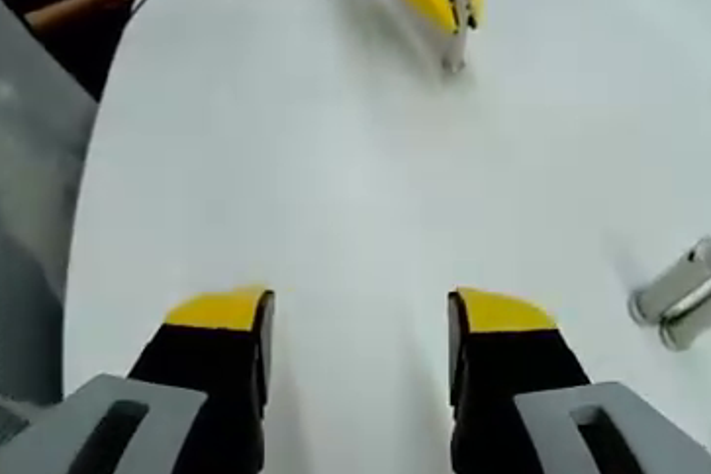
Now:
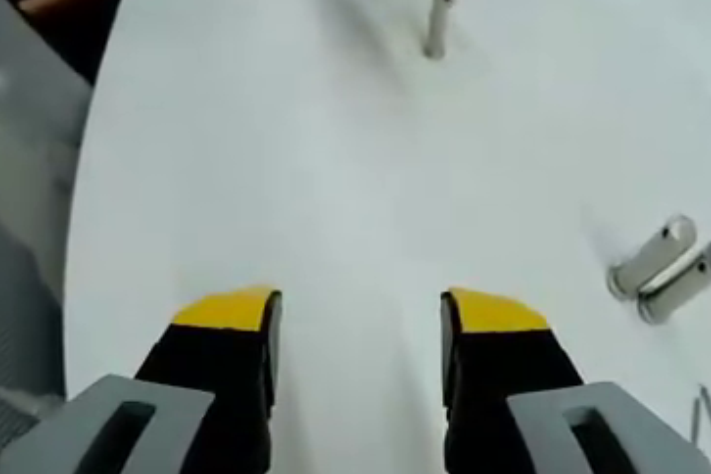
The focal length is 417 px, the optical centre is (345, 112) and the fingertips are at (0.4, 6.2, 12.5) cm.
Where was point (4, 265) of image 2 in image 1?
[10, 270]
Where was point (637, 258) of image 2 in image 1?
[661, 282]
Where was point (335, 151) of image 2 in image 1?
[348, 168]
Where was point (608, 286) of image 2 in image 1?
[629, 311]
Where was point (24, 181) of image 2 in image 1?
[31, 188]
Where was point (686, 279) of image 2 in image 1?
out of view
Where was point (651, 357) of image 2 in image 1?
[672, 382]
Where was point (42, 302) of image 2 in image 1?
[46, 307]
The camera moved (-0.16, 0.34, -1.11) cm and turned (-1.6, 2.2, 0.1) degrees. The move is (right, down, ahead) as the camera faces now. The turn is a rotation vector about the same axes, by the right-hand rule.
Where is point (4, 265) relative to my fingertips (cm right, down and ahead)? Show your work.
Match in image 1: (10, 270)
Lens distortion: too large to triangulate
Estimated depth ≈ 18.3 cm
Right of the camera ≈ -21.4 cm
Down from the camera ≈ 9.6 cm
Offset = (right, down, depth) − fingertips = (-21.4, 9.6, 18.3) − (0.4, 6.2, 12.5) = (-21.8, 3.4, 5.8) cm
Is that point where the fingertips would close? no
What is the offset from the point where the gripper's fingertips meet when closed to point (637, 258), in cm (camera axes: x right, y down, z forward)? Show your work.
Match in image 1: (661, 282)
Lens distortion: too large to triangulate
Estimated depth ≈ 17.6 cm
Right of the camera ≈ 15.9 cm
Down from the camera ≈ 8.0 cm
Offset = (right, down, depth) − fingertips = (15.9, 8.0, 17.6) − (0.4, 6.2, 12.5) = (15.5, 1.8, 5.1) cm
Is that point where the fingertips would close? no
